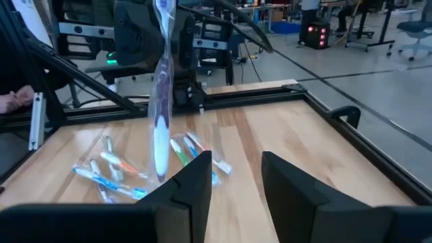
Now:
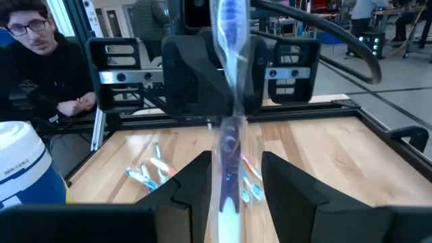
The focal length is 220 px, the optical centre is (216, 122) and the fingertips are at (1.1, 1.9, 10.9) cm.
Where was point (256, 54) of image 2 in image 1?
[185, 25]
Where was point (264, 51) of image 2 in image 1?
[192, 24]
